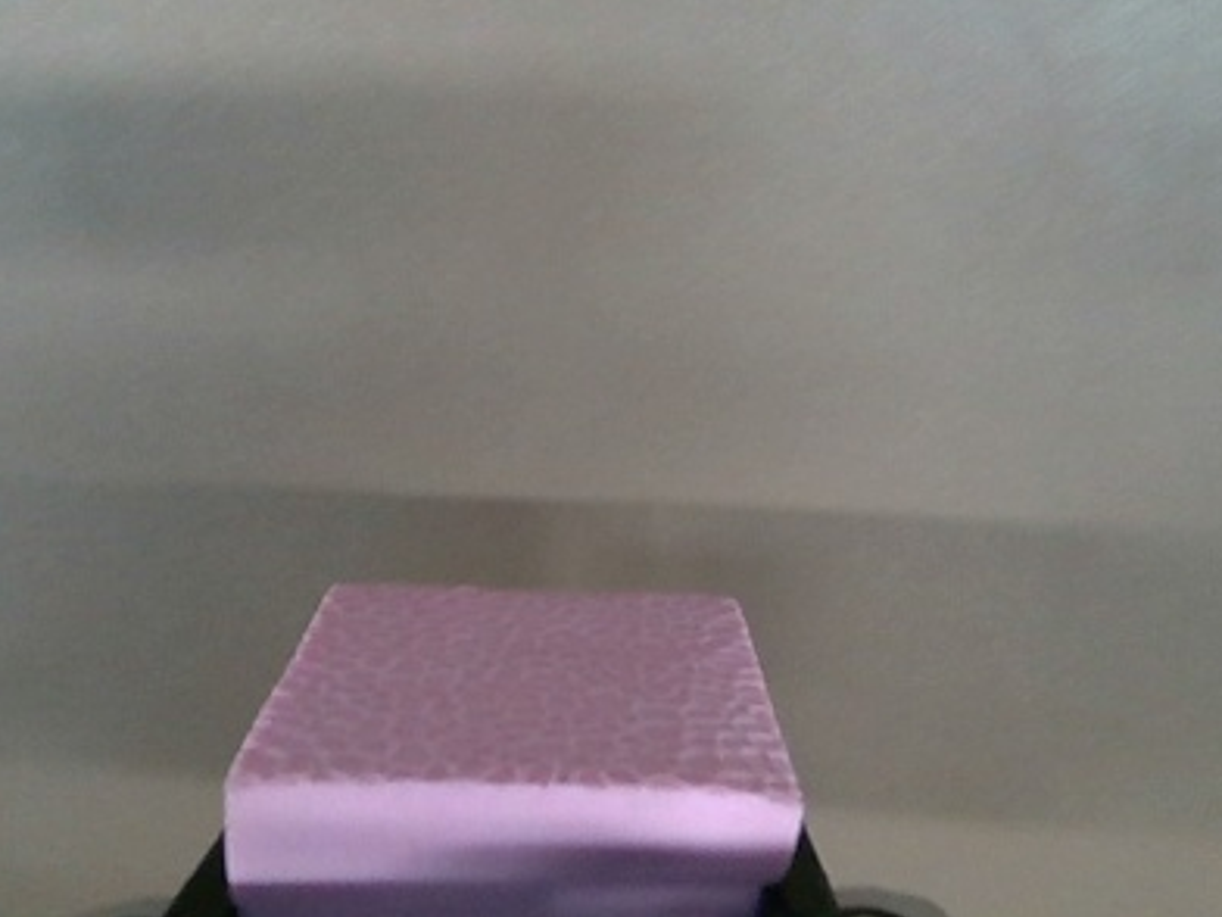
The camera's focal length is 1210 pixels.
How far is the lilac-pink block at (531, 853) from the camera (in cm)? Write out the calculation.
True span ≈ 5.7 cm
Edge pixels: (229, 853), (790, 853)
Span in pixels = 790 − 229 = 561 px
Distance from the camera = focal length × true span / span in pixels = 1210 × 5.7 / 561 = 12.3 cm
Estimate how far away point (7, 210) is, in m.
0.23
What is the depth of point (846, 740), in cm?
24.3
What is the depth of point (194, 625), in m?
0.25
